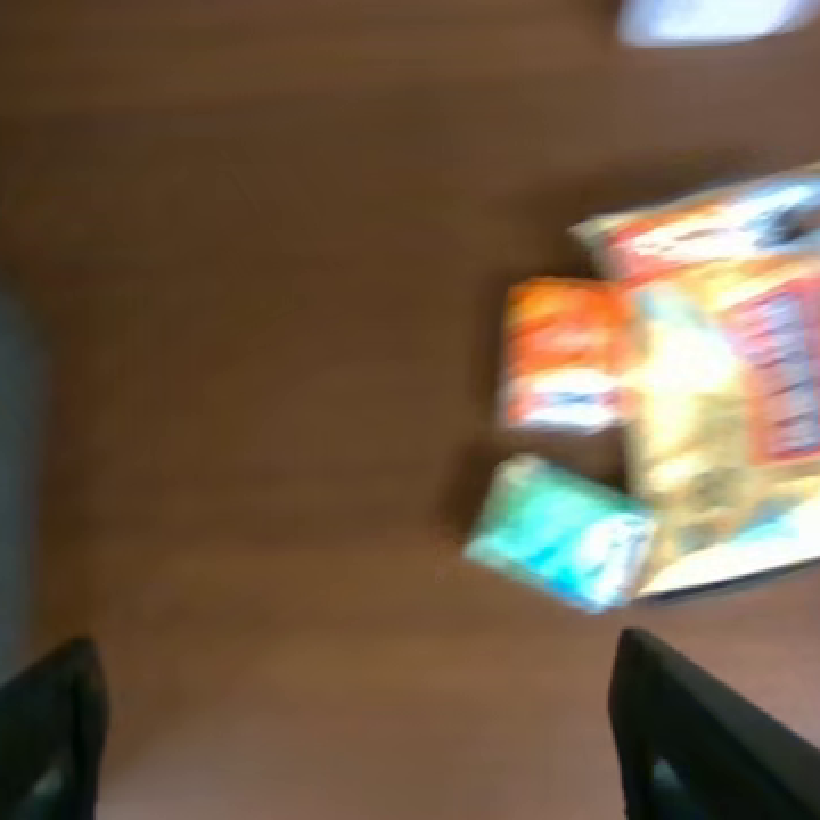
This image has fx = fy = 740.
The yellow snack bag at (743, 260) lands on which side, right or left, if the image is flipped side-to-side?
left
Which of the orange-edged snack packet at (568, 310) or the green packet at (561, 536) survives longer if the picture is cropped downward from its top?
the green packet
